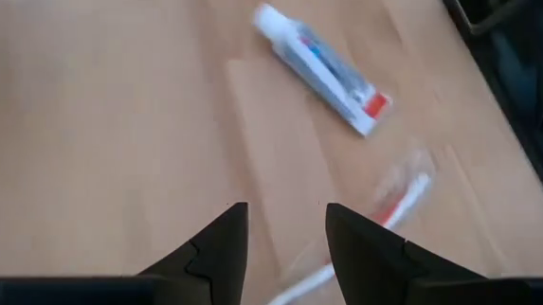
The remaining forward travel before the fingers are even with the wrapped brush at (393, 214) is 6.8 cm.
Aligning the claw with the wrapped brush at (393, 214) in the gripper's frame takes 7.0 cm to the right and 3.6 cm down.
